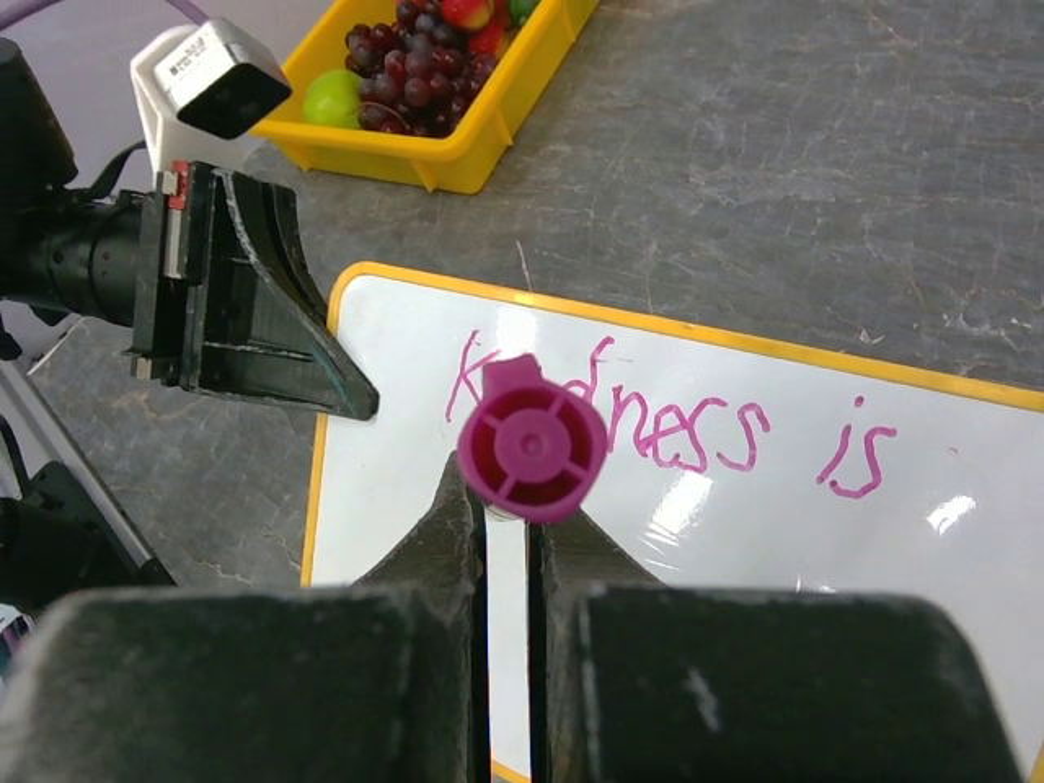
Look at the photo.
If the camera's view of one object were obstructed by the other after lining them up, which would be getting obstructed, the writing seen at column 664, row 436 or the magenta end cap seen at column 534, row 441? the writing
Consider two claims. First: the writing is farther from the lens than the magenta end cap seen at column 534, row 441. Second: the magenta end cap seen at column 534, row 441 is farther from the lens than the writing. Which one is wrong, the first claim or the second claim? the second claim
